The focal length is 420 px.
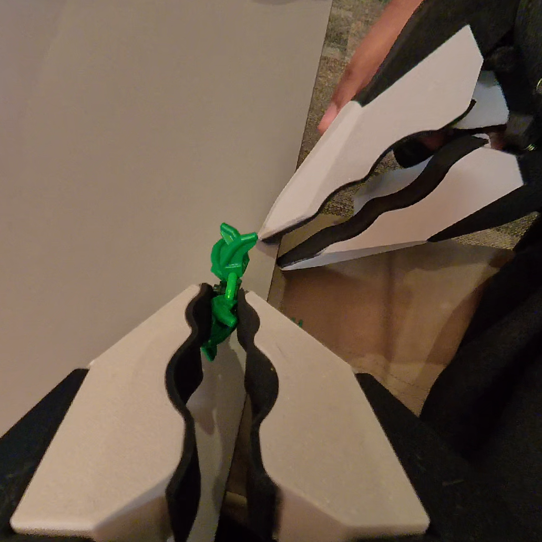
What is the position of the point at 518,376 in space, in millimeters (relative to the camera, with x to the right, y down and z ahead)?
(91, 41, 163)

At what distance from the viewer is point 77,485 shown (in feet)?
0.205

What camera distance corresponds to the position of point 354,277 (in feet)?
0.825

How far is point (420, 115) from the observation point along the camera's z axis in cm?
17.1

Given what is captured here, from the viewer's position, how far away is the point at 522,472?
0.135 meters

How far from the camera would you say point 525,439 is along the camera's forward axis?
14.1 centimetres

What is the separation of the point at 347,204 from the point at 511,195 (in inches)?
38.16

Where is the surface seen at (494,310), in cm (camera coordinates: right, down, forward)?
(11.1, 2.3, 22.6)

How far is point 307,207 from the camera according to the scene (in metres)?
0.180

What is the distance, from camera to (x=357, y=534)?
0.060 m

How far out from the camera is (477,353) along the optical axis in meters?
0.181

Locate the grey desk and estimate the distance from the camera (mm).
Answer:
[108, 99], 224 mm
